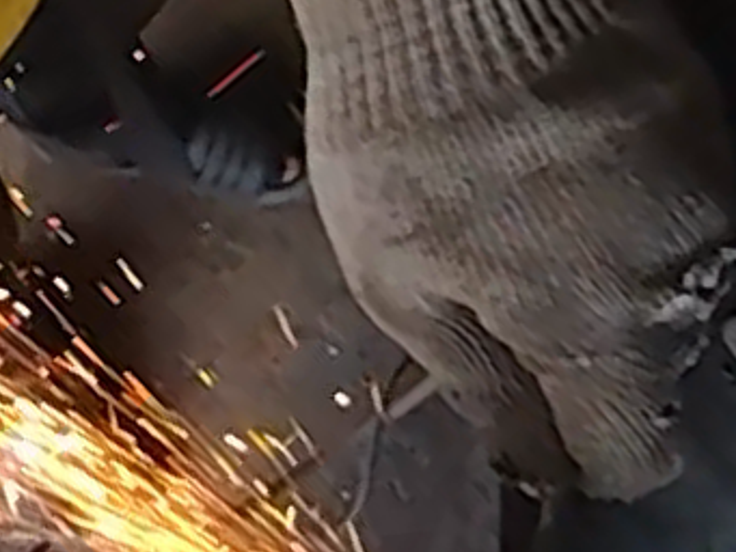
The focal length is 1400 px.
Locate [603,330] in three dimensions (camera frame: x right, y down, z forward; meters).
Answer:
(0.047, 0.011, 0.290)

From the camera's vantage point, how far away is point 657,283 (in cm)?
28.9

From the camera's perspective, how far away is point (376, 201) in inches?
11.62

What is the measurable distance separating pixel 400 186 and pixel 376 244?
0.015 meters

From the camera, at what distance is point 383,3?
282mm

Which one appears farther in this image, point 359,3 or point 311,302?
point 311,302

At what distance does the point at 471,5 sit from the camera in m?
0.282

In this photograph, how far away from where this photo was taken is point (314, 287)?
1218mm

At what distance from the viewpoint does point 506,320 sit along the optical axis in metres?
0.295

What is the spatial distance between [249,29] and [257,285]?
0.260 meters

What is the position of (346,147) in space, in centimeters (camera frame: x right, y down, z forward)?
(-0.5, -2.7, 29.8)

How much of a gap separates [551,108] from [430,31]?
0.095ft

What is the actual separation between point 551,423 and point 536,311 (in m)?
0.033

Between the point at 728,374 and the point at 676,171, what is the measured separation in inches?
3.14

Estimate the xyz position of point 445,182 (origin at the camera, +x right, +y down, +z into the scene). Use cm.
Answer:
(1.6, -1.9, 28.6)

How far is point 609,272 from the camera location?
0.288m

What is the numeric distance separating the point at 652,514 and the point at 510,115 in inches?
4.60

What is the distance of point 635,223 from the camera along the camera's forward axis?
0.290m

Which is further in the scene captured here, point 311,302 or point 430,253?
point 311,302

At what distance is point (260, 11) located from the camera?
51.90 inches
